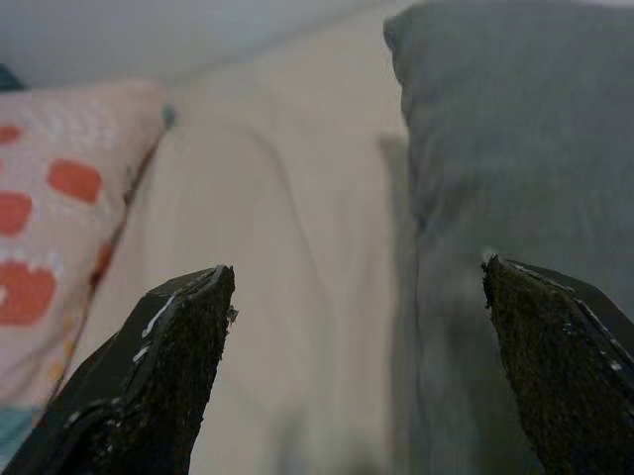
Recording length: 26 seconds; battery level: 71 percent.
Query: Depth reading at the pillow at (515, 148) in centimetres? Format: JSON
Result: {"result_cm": 19.2}
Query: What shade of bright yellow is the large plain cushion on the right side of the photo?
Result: The large plain cushion on the right is not yellow; it is dark grey.
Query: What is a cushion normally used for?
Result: A cushion is normally used to give soft support when someone sits or leans back.
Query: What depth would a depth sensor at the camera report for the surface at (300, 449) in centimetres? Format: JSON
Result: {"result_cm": 25.3}
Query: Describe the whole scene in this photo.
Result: A pale pink cushion with orange-red shapes is on the left, and a large plain dark grey cushion is on the right, with cream-coloured fabric between and behind them. Two dark, rough-textured gripper fingers reach in from the lower left and lower right. The lighting is dim and the background is blurry.
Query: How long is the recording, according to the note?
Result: 26 seconds
